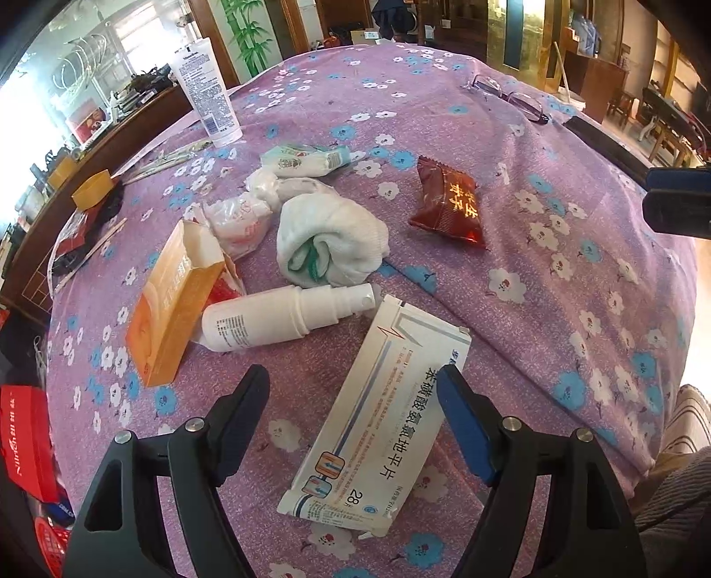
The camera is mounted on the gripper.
**Pixel <190, 443> — depth? No need to be exact. Spell it out.**
sixty-three millimetres

**In three-dimensional space, how far apart are pixel <568, 315> and pixel <190, 443>? No need to be exact. Spell it out.**
one hundred ninety-four millimetres

**Which is the closer of the two, pixel <187, 301> or pixel <307, 350>?**
pixel <187, 301>

**Find the real distance, not the image one, between pixel <187, 301> and pixel <344, 397>. No need to be exact. Spell it out.**
ninety-six millimetres

**Camera-to-pixel <344, 397> range? No need to be exact. Spell it out.**
one hundred twenty-two millimetres

**Along the viewing direction, how far away is pixel <312, 330>? No need to be exact. Spell it out.**
one hundred fifty-eight millimetres

**At what distance from the camera does pixel <568, 315> appear? No need to be exact. Spell it out.**
one hundred twenty-eight millimetres

**depth from camera for pixel <434, 231>
No need to be exact. Spell it out.**
one hundred fifty-four millimetres

